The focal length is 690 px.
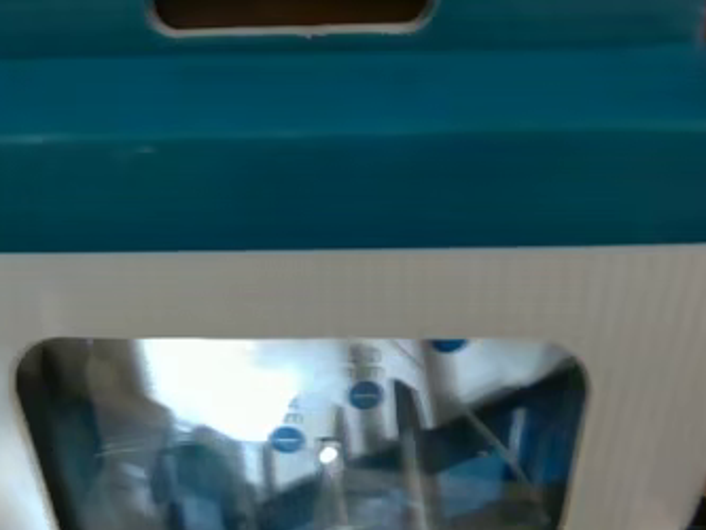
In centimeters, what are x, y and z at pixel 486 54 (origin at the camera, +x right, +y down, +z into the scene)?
(1.2, -1.9, 6.3)

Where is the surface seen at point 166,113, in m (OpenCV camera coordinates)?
(-0.014, -0.011, 0.051)

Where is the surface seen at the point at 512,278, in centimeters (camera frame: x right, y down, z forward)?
(1.2, 0.1, 5.2)

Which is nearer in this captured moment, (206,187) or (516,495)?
(206,187)

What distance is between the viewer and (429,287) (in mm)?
52

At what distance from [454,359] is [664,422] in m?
0.02

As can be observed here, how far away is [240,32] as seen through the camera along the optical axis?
0.209 feet

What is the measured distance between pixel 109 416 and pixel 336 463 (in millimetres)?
24

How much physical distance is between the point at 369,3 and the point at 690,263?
35mm

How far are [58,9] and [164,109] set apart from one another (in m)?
0.02

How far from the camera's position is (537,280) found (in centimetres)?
5.2

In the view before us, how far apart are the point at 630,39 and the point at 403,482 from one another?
0.05 m

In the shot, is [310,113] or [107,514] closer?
[310,113]

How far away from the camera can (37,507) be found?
6.5 centimetres

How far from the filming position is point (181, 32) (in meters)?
0.06

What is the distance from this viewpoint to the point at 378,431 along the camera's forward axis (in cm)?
7.1

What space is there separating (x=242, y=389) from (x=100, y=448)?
1.6 cm

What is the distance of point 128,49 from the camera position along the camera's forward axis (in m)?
0.06

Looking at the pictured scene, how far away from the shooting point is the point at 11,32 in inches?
2.49

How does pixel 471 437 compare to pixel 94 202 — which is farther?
pixel 471 437

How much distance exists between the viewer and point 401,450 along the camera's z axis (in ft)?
0.23
